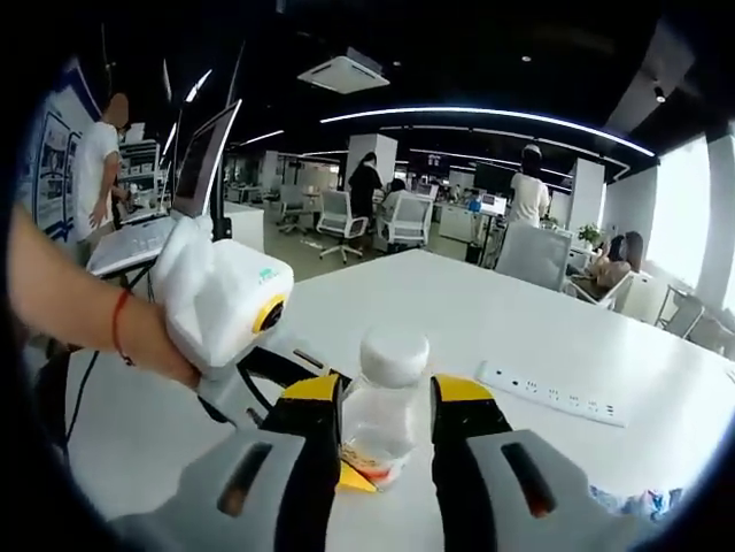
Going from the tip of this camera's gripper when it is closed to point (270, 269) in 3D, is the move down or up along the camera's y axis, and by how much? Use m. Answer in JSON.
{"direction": "up", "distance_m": 0.054}

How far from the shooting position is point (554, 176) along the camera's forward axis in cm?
444.6

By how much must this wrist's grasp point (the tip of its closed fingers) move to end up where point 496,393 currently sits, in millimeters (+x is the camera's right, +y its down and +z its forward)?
(152, 123, 154)

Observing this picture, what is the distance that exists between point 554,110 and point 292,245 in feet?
15.609

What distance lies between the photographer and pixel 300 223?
14.128ft

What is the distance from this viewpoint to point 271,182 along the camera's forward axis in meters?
4.781

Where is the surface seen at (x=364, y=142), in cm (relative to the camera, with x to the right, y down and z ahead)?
(-37.4, -284.4, 498.5)

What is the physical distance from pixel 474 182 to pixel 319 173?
338.0 centimetres

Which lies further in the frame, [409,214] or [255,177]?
[255,177]

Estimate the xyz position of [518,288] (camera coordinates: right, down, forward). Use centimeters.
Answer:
(45.1, 6.8, 70.4)

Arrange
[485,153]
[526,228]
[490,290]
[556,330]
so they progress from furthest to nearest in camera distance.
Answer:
1. [485,153]
2. [526,228]
3. [490,290]
4. [556,330]

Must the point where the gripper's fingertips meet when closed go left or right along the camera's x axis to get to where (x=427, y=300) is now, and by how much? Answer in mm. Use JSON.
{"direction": "right", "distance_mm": 98}

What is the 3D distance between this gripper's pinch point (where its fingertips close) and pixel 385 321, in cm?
32.9

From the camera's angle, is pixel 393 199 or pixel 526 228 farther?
pixel 393 199

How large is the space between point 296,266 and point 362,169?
162.7cm

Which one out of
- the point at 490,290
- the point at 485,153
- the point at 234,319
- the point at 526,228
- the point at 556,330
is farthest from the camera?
the point at 485,153

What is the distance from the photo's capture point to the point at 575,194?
12.868 ft

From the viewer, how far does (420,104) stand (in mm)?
3586

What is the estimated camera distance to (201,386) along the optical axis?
0.314 feet

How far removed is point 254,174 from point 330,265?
359.5cm

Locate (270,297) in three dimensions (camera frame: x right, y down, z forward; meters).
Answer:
(-0.057, 0.015, 0.115)

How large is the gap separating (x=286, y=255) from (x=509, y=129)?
489.9cm

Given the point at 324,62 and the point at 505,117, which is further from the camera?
the point at 505,117

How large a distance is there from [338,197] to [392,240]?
89.0 cm

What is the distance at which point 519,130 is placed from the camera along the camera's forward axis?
12.639ft

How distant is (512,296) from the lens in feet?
2.069

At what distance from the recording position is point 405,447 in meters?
0.106
